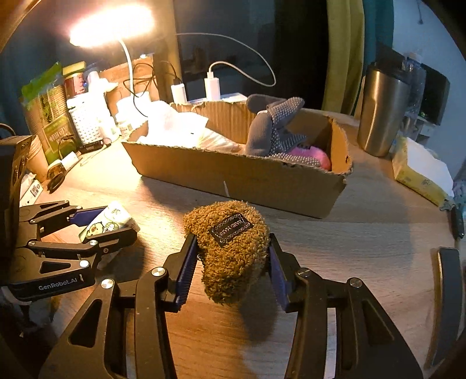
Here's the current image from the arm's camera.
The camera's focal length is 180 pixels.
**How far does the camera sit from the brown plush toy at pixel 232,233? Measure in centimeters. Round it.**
Looks like 11 cm.

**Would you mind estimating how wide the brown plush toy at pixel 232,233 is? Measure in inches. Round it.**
Close to 2 in.

